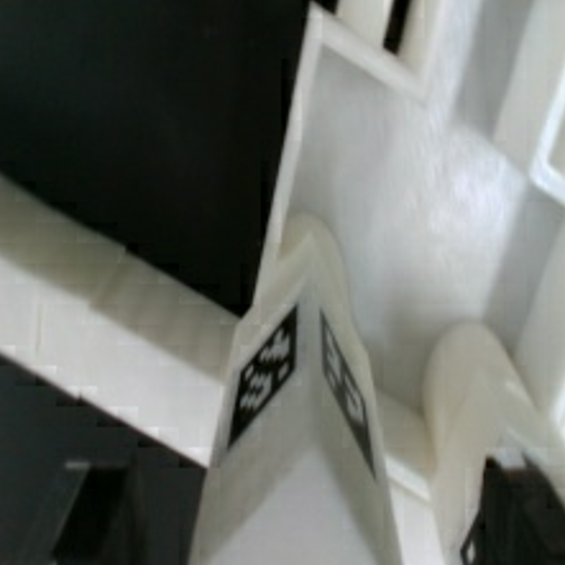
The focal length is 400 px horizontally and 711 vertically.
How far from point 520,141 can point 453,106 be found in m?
0.02

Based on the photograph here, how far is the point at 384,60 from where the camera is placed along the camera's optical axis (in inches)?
4.46

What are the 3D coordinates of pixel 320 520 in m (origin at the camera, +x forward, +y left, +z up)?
(0.069, -0.007, -0.023)

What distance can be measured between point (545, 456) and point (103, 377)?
0.441ft

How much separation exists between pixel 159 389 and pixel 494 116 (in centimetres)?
12.4

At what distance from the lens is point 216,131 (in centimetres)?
14.4

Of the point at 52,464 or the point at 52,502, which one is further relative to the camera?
the point at 52,464

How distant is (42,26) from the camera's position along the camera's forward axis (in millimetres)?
139

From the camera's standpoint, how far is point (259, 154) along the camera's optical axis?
0.476 feet

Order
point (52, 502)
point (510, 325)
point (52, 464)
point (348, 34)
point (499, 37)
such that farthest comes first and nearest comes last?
point (52, 464) > point (510, 325) > point (499, 37) > point (348, 34) > point (52, 502)

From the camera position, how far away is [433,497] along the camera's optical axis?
138 mm

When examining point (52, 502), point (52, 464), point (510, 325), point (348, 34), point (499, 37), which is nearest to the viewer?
point (52, 502)

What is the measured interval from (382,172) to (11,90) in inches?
5.24

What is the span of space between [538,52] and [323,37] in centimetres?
7.0

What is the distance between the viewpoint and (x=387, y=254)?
0.495 ft

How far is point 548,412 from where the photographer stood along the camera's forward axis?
134mm

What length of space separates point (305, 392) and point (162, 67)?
0.10 m

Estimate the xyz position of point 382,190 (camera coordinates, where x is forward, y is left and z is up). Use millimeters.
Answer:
(146, -36, 19)

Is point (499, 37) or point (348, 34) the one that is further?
point (499, 37)

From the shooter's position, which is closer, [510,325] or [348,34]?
[348,34]

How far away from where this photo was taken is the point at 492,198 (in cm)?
14.5

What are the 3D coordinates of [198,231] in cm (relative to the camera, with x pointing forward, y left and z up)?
(15.2, 3.2, 1.1)

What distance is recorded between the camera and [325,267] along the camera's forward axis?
12.4cm
